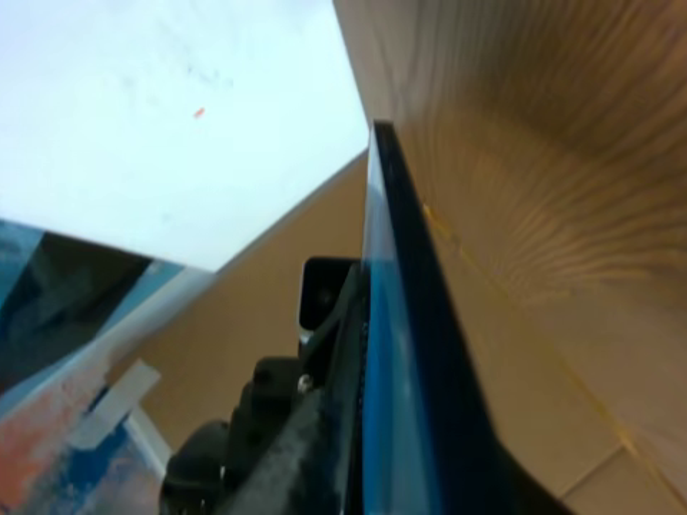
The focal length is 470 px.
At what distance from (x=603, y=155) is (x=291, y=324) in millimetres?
601

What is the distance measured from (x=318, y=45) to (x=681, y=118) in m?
0.380

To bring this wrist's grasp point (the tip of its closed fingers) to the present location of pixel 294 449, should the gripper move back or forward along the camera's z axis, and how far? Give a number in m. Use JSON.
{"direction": "back", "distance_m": 0.024}

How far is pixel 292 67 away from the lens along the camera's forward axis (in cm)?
47.8

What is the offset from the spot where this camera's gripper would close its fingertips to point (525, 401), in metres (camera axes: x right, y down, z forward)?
(0.270, 0.182, 0.588)

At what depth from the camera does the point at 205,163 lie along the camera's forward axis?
0.536 meters

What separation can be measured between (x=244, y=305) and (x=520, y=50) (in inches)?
25.25

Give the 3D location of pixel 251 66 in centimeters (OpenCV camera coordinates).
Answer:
(-8.6, -18.0, 43.9)

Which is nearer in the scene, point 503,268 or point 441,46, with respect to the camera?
point 441,46

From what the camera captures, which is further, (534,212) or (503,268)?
(503,268)

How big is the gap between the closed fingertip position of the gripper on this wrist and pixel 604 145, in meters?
0.199

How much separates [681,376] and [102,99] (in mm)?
495

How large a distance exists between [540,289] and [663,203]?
12.11 inches

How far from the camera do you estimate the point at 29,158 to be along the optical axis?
0.389 meters

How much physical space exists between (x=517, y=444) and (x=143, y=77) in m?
0.666

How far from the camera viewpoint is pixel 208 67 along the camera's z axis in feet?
1.339

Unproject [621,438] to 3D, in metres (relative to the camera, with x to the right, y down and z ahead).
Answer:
(0.407, 0.265, 0.655)

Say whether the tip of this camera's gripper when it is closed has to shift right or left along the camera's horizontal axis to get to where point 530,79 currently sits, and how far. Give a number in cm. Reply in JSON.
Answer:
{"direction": "right", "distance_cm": 9.4}

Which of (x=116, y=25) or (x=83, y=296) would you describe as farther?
(x=83, y=296)

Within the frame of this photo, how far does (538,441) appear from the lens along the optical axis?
2.211ft

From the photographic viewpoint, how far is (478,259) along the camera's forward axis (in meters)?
0.680

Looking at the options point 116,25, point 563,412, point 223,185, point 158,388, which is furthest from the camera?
point 158,388

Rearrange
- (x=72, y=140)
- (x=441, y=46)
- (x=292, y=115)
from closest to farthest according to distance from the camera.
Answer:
(x=441, y=46) < (x=72, y=140) < (x=292, y=115)

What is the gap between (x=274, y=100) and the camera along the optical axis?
1.668 ft

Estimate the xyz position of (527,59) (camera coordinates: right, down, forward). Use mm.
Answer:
(93, -100, 229)

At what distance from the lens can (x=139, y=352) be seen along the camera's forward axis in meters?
0.813

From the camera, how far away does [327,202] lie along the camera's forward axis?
78.9 centimetres
